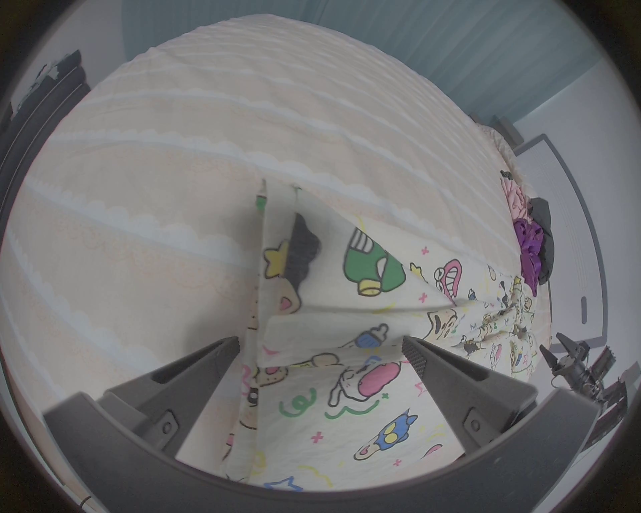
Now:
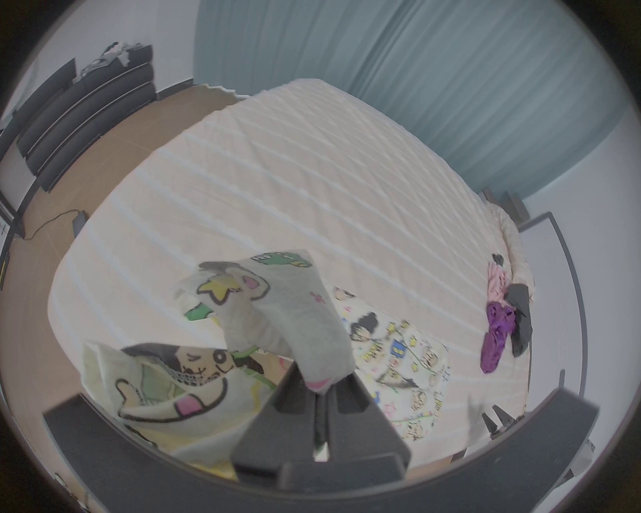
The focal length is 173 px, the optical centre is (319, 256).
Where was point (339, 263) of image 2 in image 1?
[323, 140]
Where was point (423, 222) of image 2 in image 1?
[428, 117]
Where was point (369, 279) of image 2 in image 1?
[384, 165]
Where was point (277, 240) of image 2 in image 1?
[198, 120]
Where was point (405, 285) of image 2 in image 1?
[437, 182]
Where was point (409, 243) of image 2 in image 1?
[421, 132]
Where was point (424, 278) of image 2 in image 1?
[453, 177]
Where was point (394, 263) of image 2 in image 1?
[412, 151]
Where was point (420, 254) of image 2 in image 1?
[439, 148]
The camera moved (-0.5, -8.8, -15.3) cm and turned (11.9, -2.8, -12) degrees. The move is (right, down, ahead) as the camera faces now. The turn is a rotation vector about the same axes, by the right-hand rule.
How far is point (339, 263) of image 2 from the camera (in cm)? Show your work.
In image 1: (323, 140)
Lens distortion: too large to triangulate
Estimated depth ≈ 31.7 cm
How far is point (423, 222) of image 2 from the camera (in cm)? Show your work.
In image 1: (428, 117)
Lens distortion: too large to triangulate
Estimated depth ≈ 47.6 cm
